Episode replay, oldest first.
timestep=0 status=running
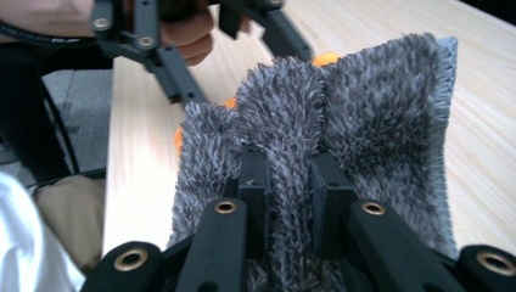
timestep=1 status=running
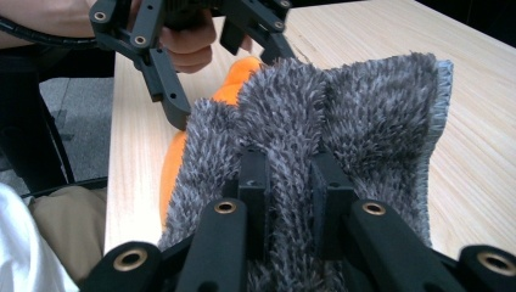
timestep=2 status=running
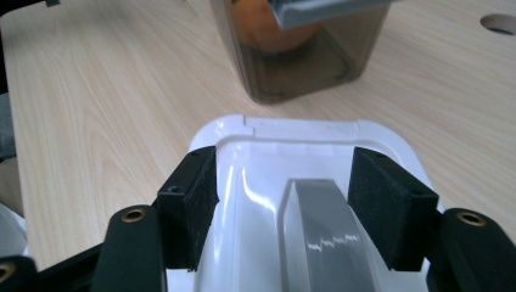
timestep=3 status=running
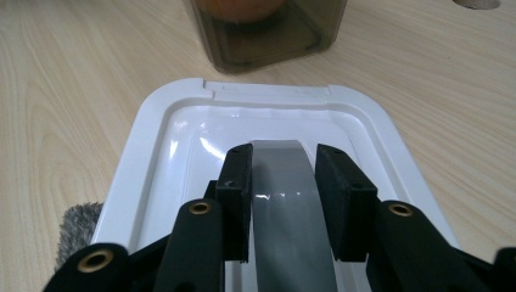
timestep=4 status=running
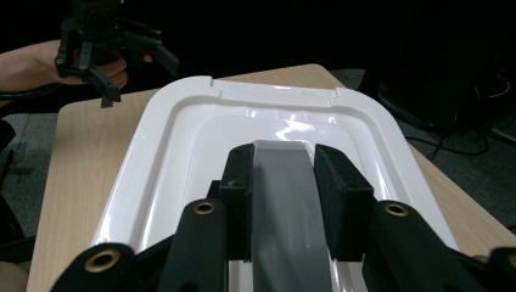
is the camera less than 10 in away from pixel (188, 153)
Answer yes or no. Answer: yes
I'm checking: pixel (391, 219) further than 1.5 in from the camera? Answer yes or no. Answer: yes
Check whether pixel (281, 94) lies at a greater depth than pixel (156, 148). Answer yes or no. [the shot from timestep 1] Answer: no
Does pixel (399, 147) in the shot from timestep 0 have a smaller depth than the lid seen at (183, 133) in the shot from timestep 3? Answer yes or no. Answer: yes
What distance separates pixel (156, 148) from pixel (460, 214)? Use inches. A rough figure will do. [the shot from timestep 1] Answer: 11
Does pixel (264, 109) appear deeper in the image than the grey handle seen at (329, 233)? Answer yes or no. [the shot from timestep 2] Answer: yes
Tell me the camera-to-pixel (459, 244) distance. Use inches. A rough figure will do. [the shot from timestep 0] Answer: 7
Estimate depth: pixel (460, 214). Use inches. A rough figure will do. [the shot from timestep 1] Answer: 8
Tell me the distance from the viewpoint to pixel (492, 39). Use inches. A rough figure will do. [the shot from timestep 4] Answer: 49
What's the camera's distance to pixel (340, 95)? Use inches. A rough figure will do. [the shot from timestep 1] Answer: 3
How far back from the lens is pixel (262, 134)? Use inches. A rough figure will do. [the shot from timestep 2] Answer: 8
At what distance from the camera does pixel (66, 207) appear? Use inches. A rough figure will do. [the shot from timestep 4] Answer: 14
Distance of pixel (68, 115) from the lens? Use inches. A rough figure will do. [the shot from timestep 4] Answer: 20
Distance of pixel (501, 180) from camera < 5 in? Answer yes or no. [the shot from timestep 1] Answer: no
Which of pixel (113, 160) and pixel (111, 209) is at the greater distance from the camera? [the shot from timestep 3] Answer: pixel (113, 160)
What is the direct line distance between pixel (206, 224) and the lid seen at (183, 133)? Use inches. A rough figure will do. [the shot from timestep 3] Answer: 4
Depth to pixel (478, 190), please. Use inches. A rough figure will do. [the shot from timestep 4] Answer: 52
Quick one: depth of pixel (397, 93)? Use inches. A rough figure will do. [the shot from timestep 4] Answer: 64
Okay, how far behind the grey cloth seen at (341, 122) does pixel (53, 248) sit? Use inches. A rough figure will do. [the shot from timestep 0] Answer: 6
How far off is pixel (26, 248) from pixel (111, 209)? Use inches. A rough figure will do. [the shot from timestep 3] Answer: 3
